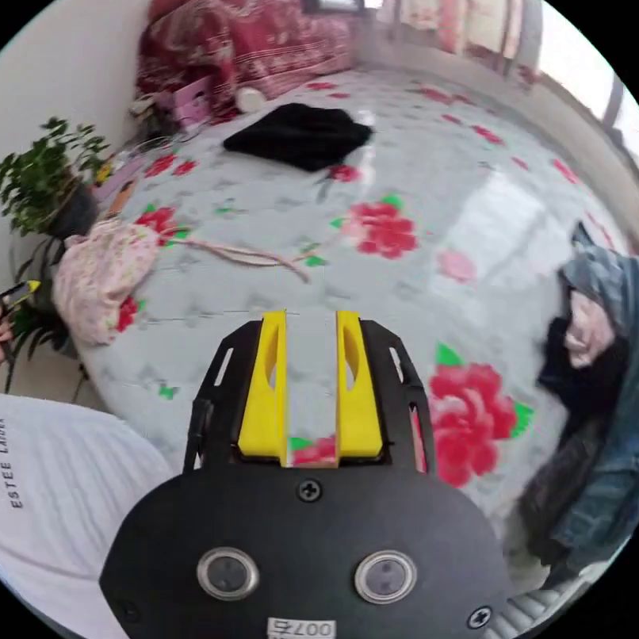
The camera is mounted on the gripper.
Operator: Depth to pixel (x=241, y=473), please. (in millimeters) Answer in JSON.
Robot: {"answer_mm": 46}
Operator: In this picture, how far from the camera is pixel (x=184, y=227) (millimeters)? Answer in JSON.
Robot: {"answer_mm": 405}
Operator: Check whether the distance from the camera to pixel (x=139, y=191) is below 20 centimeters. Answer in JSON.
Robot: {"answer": false}
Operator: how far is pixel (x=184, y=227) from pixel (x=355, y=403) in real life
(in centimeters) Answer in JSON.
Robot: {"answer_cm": 50.6}
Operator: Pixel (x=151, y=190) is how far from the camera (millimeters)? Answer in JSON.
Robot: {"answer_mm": 475}
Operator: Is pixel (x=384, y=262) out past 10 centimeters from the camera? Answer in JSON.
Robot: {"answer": true}
